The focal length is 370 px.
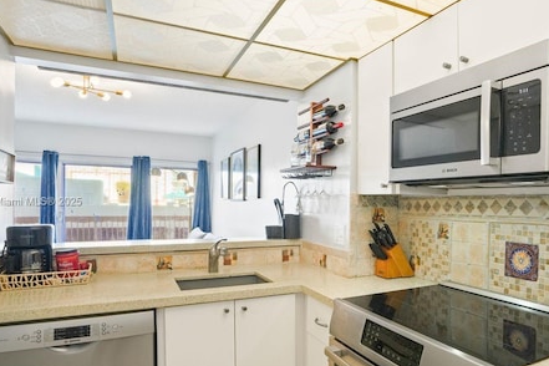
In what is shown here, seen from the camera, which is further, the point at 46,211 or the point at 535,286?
the point at 46,211

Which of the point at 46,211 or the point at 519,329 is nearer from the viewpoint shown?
the point at 519,329

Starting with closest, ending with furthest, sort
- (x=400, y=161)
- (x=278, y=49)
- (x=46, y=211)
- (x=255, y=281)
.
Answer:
(x=400, y=161), (x=278, y=49), (x=255, y=281), (x=46, y=211)

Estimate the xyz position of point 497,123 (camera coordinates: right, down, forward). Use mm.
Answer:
(724, -192, 1136)

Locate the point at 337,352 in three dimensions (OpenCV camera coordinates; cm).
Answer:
(26, 68, 143)

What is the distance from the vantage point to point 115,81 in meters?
3.64

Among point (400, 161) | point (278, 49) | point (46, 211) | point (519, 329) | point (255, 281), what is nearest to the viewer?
point (519, 329)

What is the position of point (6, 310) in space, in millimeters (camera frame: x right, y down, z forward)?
(-998, 488, 1530)

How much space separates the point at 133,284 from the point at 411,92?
163 centimetres

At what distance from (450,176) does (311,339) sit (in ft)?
3.40

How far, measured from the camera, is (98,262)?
2237 millimetres

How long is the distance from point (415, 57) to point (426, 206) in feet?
2.54

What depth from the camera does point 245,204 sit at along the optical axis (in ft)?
14.6

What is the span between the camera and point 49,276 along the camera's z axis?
6.35 ft

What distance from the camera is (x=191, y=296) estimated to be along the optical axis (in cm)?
171

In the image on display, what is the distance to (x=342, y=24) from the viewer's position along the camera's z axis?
162 cm

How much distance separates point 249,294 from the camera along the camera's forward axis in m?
1.79

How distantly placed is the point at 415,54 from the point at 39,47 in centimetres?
185

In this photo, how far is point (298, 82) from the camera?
97.1 inches

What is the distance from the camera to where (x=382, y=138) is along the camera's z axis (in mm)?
1785

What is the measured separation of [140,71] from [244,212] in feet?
8.18

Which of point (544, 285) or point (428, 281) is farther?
point (428, 281)

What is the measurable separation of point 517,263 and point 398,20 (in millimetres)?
1132
